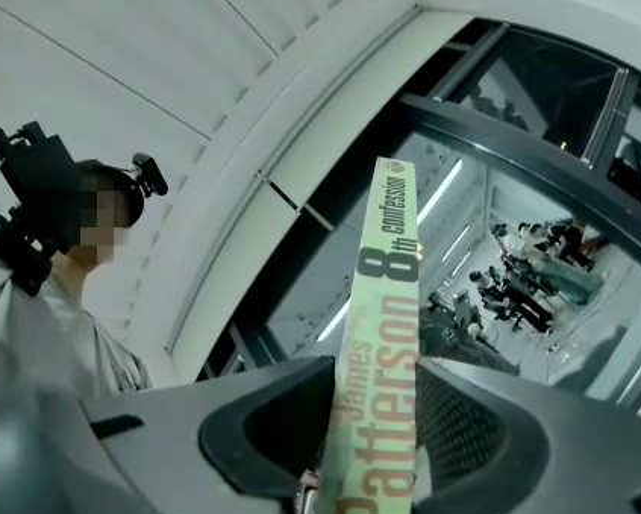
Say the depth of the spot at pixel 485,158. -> About 80 centimetres
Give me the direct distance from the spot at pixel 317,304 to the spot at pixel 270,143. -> About 245 centimetres
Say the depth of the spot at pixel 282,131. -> About 128 centimetres
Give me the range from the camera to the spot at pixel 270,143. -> About 130 centimetres
